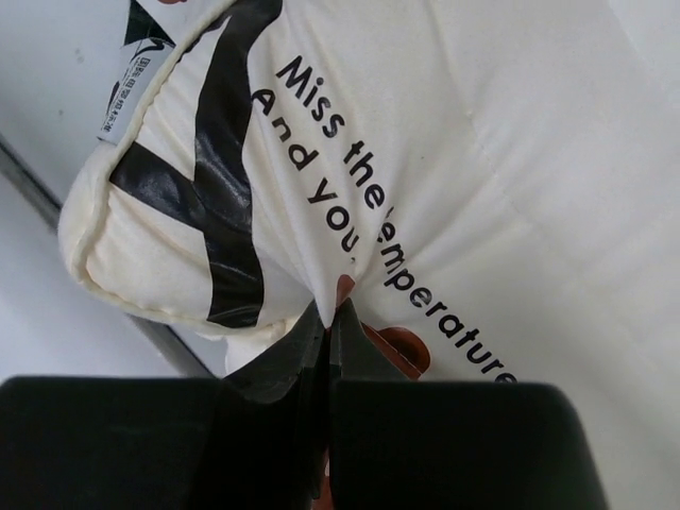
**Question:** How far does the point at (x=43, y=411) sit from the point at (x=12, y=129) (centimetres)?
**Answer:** ~34.7 cm.

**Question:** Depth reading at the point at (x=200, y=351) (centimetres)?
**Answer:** ~28.4 cm.

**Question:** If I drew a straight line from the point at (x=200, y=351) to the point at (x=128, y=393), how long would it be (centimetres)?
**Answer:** ~27.0 cm.

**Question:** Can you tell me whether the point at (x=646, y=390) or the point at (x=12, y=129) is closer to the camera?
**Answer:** The point at (x=646, y=390).

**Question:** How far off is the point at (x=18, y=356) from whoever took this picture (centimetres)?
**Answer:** ~30.6 cm.

